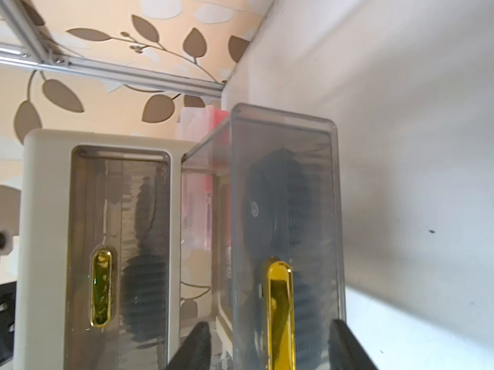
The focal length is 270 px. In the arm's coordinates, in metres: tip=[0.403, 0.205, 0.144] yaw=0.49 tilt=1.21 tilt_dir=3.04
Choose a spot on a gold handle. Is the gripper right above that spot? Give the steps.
Gold handle: at (280, 324)
Where the gripper would land: (482, 294)
Offset right in the picture ≈ -0.019 m
Offset up in the picture ≈ -0.004 m
Picture right, in the arm's axes = (cos(yaw), sin(yaw)) = (cos(0.49), sin(0.49)) = (0.882, 0.471)
Picture up, in the arm's axes = (-sin(yaw), cos(yaw)) = (-0.471, 0.882)
Move = offset right × picture right + offset up × picture up = -0.019 × (0.882, 0.471) + (-0.004) × (-0.471, 0.882) = (-0.015, -0.012) m
Goal = tip + move = (0.403, 0.205) + (-0.015, -0.012) = (0.388, 0.193) m
Length of the move = √((-0.015)² + (-0.012)²) = 0.019 m
Lined up (within 0.02 m)? 0.019 < 0.02, so yes
